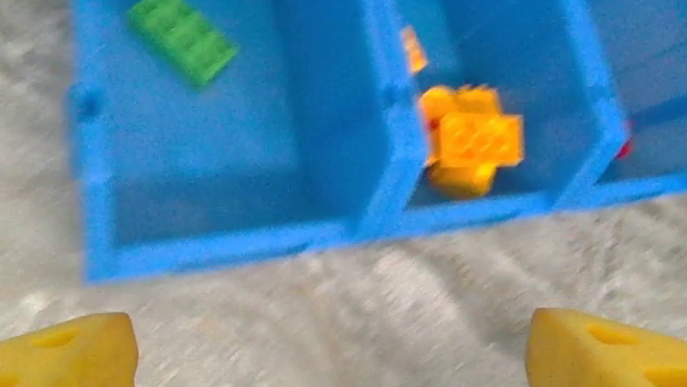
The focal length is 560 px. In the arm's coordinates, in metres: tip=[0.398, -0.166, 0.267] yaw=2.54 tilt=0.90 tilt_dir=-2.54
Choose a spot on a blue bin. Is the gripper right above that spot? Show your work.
Blue bin: pixel (230, 248)
Going straight down, the gripper lands at: (146, 349)
Gap right in the image ≈ 0.029 m
Gap up in the image ≈ 0.048 m
Image right, in the arm's axes = (cos(yaw), sin(yaw)) = (cos(2.54), sin(2.54)) = (-0.824, 0.566)
Image up, in the arm's axes = (-sin(yaw), cos(yaw)) = (-0.566, -0.824)
Move = gap right × image right + gap up × image up = 0.029 × (-0.824, 0.566) + 0.048 × (-0.566, -0.824) = (-0.051, -0.023) m
New position = tip + move = (0.398, -0.166) + (-0.051, -0.023) = (0.347, -0.189) m
Distance to move = √((-0.051)² + (-0.023)²) = 0.056 m
Lined up (within 0.02 m)? 0.056 ≥ 0.02, so no
